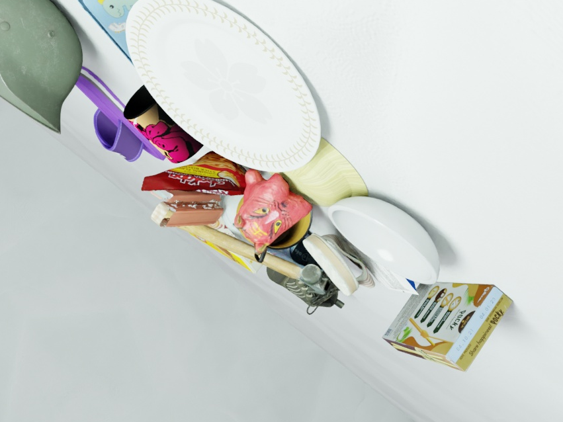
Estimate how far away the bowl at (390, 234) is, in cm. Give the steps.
Edge pixels: (331, 205), (436, 280)
Physical size across the view: about 15.2 cm
Size in pixels = sqrt((436 - 331)^2 + (280 - 205)^2) = 129 px
Focal length: about 610 px
Depth = focal length * physical size / size in pixels = 610 * 15.2 / 129 = 71.9 cm
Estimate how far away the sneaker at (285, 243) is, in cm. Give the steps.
Edge pixels: (221, 202), (312, 223)
Physical size across the view: about 16.3 cm
Size in pixels = sqrt((312 - 221)^2 + (223 - 202)^2) = 93 px
Depth = focal length * physical size / size in pixels = 610 * 16.3 / 93 = 106.9 cm
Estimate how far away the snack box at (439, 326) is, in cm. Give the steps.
Edge pixels: (484, 284), (432, 361)
Physical size across the view: about 12.0 cm
Size in pixels = sqrt((484 - 432)^2 + (361 - 284)^2) = 93 px
Depth = focal length * physical size / size in pixels = 610 * 12.0 / 93 = 78.7 cm
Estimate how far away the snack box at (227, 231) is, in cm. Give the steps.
Edge pixels: (197, 237), (255, 273)
Physical size across the view: about 13.6 cm
Size in pixels = sqrt((255 - 197)^2 + (273 - 237)^2) = 68 px
Depth = focal length * physical size / size in pixels = 610 * 13.6 / 68 = 122.0 cm
